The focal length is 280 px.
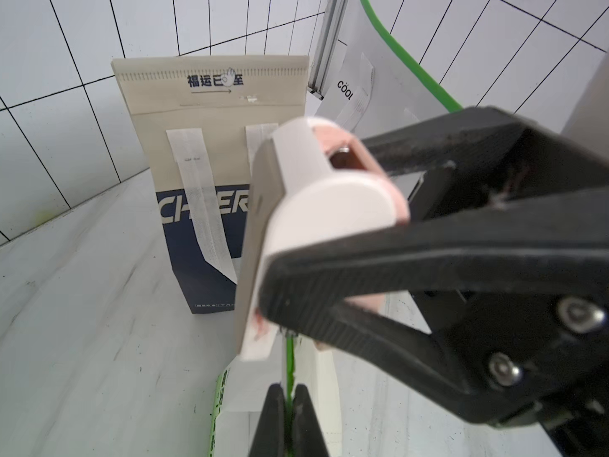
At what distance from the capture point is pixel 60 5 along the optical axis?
10.40 inches

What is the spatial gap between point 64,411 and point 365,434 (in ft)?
1.023

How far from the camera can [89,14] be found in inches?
11.32

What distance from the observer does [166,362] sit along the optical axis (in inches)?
11.73

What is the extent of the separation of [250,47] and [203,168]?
38.0 centimetres

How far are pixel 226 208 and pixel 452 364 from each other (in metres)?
0.204

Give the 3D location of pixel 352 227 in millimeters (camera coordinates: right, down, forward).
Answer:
(9, 0, 54)

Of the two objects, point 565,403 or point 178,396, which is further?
point 178,396

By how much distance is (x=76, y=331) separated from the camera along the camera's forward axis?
288mm

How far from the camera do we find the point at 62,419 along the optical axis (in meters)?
0.248

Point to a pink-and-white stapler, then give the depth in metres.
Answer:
[320,203], 0.050 metres

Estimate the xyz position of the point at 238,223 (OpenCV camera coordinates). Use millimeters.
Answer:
(-60, -4, 250)

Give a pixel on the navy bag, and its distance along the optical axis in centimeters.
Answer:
(207,181), 22.8 centimeters

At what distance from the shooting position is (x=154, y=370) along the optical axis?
0.954ft

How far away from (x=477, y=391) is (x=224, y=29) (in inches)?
20.27

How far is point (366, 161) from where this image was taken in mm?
62

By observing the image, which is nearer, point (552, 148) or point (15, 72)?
point (552, 148)

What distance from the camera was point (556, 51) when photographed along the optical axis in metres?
0.482

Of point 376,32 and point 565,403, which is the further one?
point 376,32
